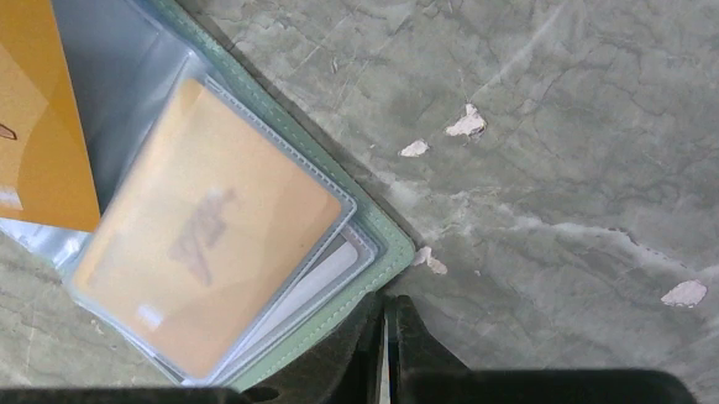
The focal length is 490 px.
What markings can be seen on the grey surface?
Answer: It has marble-like veins and a few chipped, whitish patches.
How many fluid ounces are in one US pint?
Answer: There are 16 US fluid ounces in one US pint.
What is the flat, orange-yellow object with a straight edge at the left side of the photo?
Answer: Card
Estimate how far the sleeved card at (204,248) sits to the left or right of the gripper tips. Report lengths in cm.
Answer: Left: 5.7 cm.
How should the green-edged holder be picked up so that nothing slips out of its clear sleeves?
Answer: Grip its cover and the sleeves together, and keep it level while lifting.
